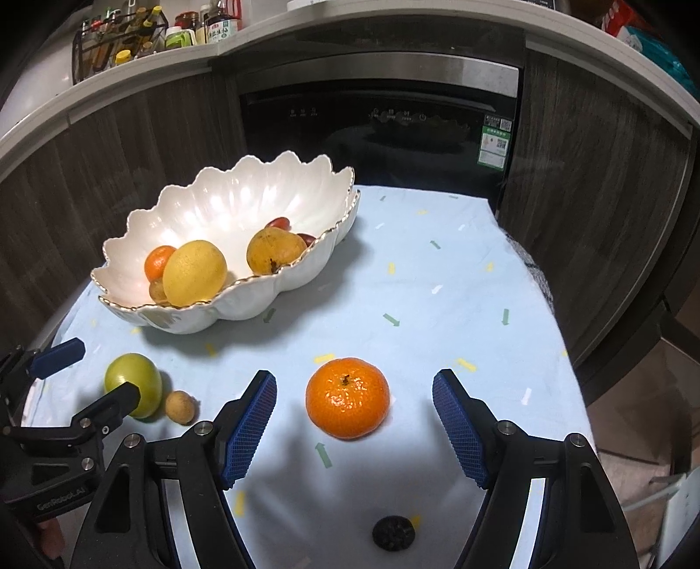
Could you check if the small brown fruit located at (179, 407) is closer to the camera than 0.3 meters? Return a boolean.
true

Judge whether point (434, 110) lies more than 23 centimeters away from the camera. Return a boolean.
true

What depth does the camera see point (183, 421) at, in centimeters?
14.0

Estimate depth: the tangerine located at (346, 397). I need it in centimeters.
12.9

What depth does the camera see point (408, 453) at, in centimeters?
13.4

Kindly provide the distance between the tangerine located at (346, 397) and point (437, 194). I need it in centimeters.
31.2

